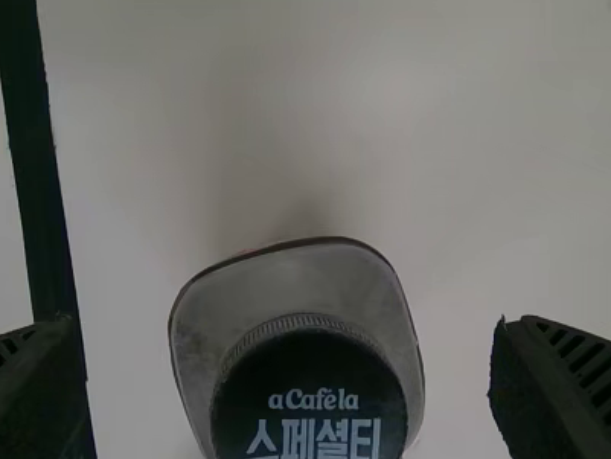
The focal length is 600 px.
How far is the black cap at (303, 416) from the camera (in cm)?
11.6
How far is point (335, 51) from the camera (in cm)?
26.7
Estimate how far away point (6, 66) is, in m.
0.255
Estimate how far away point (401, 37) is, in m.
0.269
